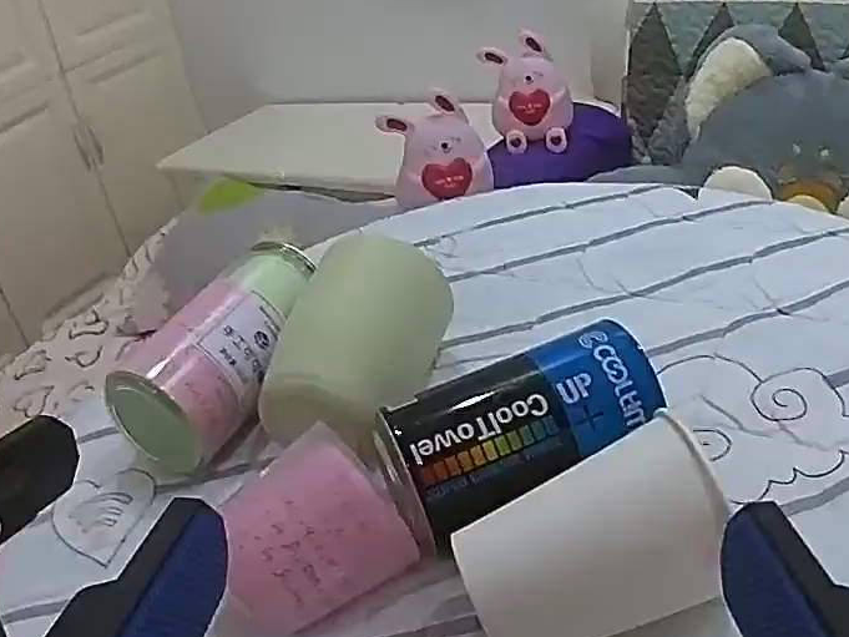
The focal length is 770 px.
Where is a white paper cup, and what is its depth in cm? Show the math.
Pixel: (618, 540)
Edge pixels: (471, 599), (720, 491)
Size in the image = √((720 − 471)² + (599 − 491)²) = 271 px
True size ≈ 8.6 cm
Depth = focal length × true size / size in the image = 770 × 8.6 / 271 = 24.4 cm
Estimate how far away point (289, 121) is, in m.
1.786
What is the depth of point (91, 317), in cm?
150.5
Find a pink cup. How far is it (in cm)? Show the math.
Pixel: (313, 535)
Edge pixels: (263, 473), (347, 604)
Size in the image = √((347 − 263)² + (604 − 473)²) = 156 px
True size ≈ 5.9 cm
Depth = focal length × true size / size in the image = 770 × 5.9 / 156 = 29.1 cm
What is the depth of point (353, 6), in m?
1.644
